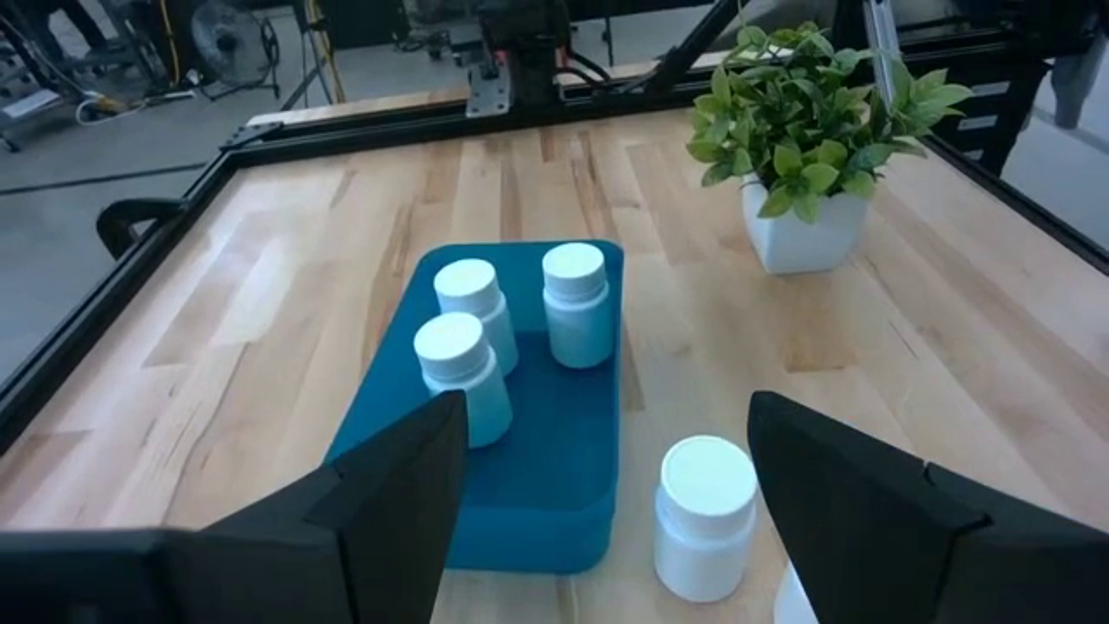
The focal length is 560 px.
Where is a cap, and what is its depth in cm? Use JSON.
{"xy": [576, 278], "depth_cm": 31.6}
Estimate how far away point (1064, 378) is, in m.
0.316
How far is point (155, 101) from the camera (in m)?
3.445
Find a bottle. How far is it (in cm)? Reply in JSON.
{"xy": [456, 354], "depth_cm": 27.6}
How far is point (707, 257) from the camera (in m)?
0.436
